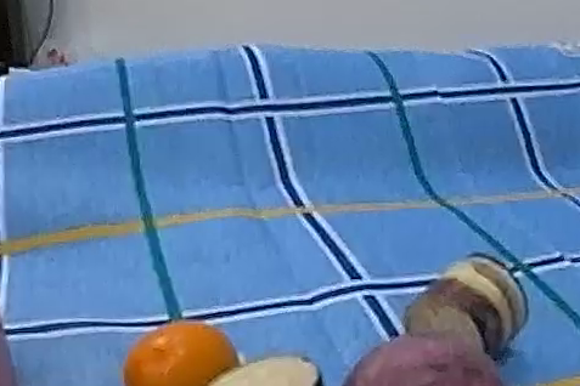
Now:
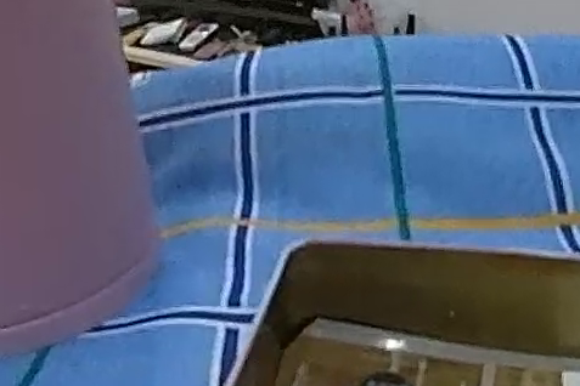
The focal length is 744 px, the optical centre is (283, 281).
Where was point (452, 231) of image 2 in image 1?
out of view
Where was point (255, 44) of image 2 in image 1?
out of view
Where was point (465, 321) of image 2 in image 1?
out of view
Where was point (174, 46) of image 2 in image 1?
out of view
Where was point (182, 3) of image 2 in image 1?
out of view
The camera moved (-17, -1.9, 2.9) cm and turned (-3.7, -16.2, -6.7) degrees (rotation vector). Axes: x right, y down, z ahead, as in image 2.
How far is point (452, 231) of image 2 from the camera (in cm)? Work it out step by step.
In image 1: out of view, so can't triangulate
Depth ≈ 34.5 cm
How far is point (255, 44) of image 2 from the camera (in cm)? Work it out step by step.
In image 1: out of view, so can't triangulate
Depth ≈ 174.9 cm
